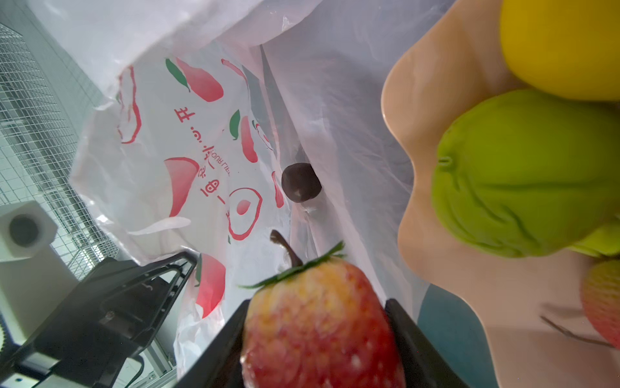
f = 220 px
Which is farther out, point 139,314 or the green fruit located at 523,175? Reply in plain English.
Looks like point 139,314.

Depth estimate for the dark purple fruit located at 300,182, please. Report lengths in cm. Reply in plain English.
Maybe 31.6 cm.

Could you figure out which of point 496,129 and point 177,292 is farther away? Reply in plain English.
That would be point 177,292.

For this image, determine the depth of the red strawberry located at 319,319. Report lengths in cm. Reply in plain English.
I'd say 6.9 cm.

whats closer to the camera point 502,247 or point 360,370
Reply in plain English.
I'd say point 360,370.

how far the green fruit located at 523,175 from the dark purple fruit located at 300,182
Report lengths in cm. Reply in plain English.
It comes to 25.9 cm.

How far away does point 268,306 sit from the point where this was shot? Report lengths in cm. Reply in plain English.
Its depth is about 7.4 cm.

